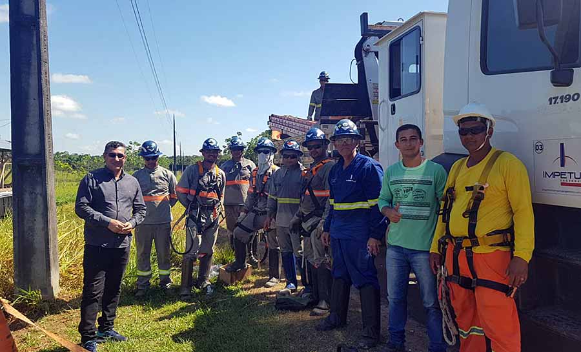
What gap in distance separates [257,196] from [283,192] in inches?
35.8

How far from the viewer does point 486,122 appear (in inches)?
103

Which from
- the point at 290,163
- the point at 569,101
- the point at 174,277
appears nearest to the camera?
the point at 569,101

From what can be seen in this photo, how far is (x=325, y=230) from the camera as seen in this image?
4.12 metres

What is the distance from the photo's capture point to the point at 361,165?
379cm

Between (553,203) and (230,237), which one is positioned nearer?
(553,203)

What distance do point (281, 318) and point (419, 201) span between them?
225 cm

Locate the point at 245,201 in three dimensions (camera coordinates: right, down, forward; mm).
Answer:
(-686, 395, 6117)

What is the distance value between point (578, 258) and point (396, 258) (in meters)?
1.32

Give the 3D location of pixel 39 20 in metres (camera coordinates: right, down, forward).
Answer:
(-3.11, -1.92, 4.95)

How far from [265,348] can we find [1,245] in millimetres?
4334

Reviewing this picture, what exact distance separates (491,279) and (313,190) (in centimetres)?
240

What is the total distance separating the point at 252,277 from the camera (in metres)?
6.19

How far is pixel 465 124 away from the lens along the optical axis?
2.64 metres

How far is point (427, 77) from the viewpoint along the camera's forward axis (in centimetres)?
402

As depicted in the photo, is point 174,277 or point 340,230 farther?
point 174,277

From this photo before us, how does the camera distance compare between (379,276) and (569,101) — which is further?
(379,276)

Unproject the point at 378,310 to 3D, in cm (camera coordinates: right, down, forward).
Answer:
(82, 126, 373)

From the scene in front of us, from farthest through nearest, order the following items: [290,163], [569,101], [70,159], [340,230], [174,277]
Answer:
[70,159] → [174,277] → [290,163] → [340,230] → [569,101]

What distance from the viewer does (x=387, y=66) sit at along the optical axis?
15.3ft

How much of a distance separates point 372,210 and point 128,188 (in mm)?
2517

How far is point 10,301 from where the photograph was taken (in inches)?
193

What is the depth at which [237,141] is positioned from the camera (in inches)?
262
